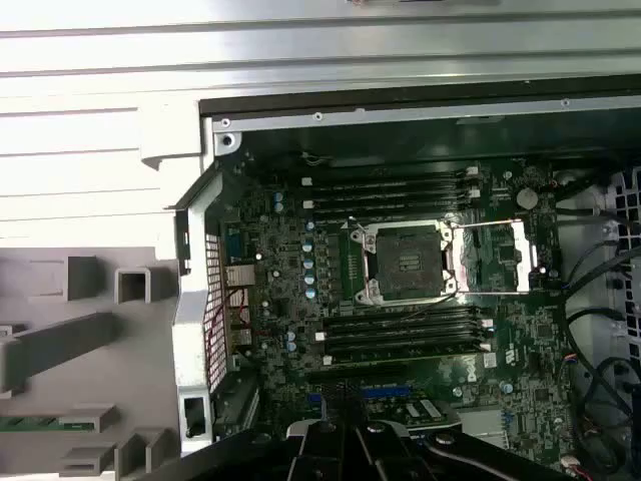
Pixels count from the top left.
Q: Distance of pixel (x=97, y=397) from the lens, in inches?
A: 14.4 in
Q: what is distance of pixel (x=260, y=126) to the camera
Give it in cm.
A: 21.3 cm
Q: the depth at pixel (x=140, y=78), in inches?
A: 15.1 in
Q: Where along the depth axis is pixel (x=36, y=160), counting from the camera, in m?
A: 0.378 m
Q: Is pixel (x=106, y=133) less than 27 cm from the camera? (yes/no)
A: No
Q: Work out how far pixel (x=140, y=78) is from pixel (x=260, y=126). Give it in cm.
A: 24.2 cm
